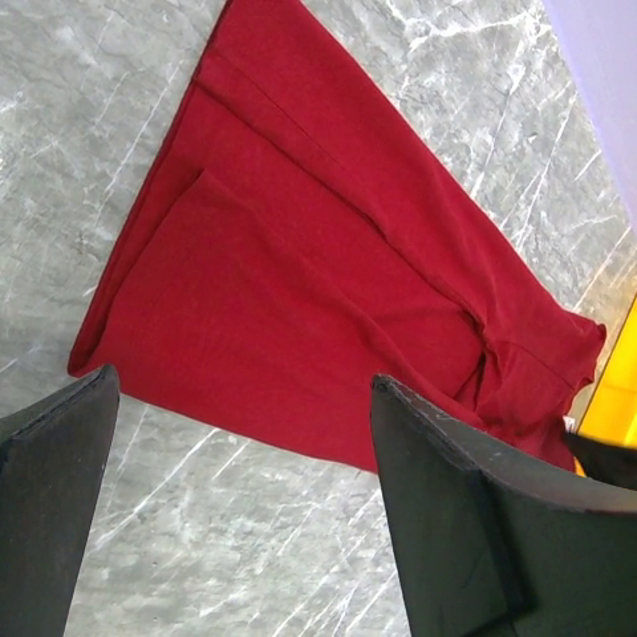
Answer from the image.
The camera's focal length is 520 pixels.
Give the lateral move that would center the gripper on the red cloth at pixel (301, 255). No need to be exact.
3 centimetres to the right.

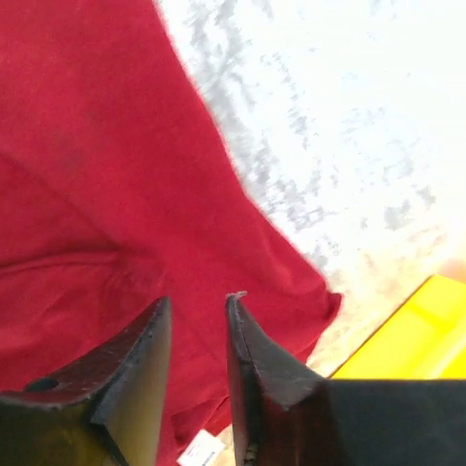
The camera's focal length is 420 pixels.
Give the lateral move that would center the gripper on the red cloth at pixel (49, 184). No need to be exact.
5 centimetres to the left.

